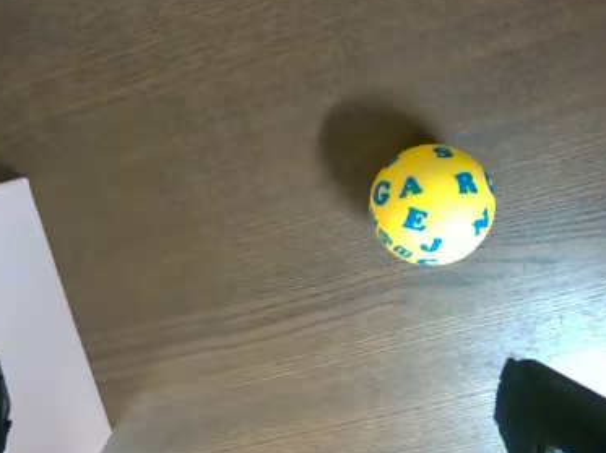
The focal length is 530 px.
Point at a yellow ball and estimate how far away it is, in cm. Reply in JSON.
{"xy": [431, 203], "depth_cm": 26.2}
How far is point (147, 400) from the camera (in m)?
0.358
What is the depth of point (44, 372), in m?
0.307
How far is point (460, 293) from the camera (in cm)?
33.2
